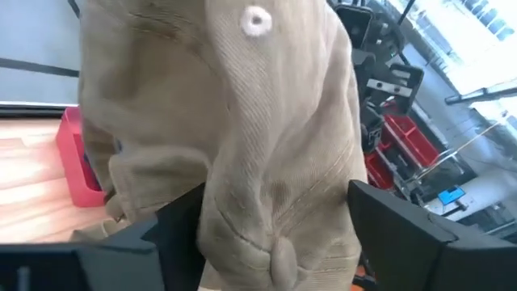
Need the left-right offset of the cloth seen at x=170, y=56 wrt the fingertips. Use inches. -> left by 1.7
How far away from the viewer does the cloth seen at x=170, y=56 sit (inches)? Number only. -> 3.6
